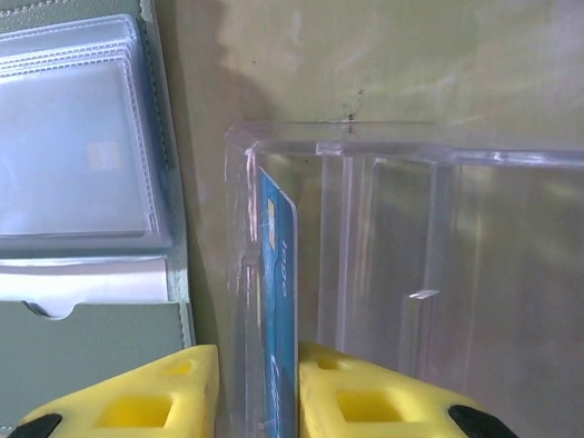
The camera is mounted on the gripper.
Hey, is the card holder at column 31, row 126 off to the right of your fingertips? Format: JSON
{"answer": false}
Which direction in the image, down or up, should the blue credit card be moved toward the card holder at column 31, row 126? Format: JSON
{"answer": "up"}
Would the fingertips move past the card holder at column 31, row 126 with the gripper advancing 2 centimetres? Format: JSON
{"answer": false}
